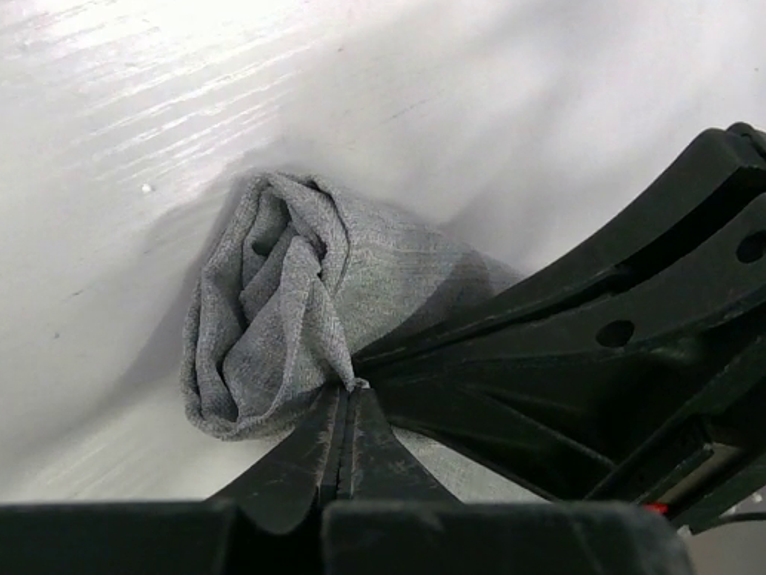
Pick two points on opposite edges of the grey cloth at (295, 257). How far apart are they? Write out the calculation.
True span ≈ 5.5 cm
Endpoints: (247, 183), (356, 351)
Apparent span = √((356 - 247)² + (351 - 183)²) = 200 px
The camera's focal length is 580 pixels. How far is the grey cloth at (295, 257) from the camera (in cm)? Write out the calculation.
Depth = focal length · true span / apparent span = 580 · 5.5 / 200 = 15.9 cm
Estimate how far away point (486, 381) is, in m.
0.163
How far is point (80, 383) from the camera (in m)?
0.147
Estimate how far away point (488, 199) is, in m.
0.220
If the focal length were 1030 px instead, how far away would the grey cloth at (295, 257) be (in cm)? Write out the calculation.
Depth = focal length · true span / apparent span = 1030 · 5.5 / 200 = 28.3 cm
